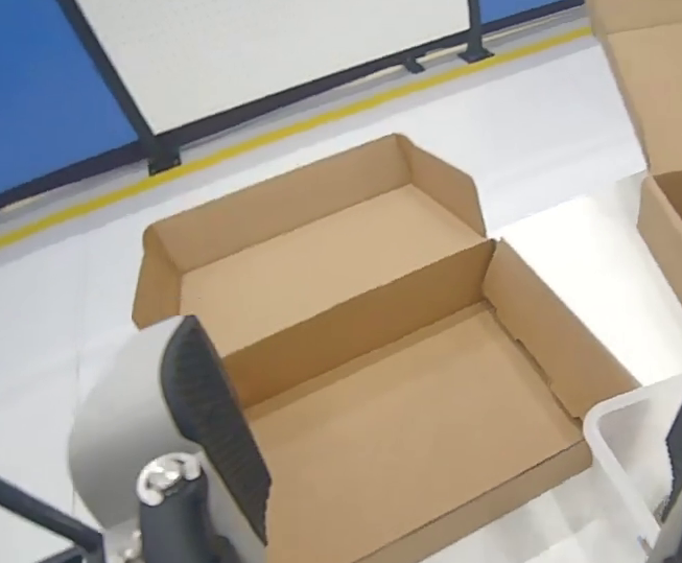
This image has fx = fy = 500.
I want to know how far the spot at pixel x=25, y=67 is from the spot at pixel x=169, y=33. (in cm) No need to be exact. Number only.
Answer: 47
Give the 3D distance separating the spot at pixel x=348, y=200 and the spot at pixel x=231, y=163. (in cm) No need to be exact. Number only.
Answer: 150
Distance between the spot at pixel x=330, y=216 and the spot at pixel x=341, y=310 please
(in cm) No need to be exact. Number only.
Answer: 19
So how far away from us is the spot at pixel x=169, y=33 in this picture? (in cm) No need to be exact. Number only.
Answer: 191
How much distance separates the camera from the spot at pixel x=348, y=200? (in cm) No need to be exact. Number only.
Answer: 62
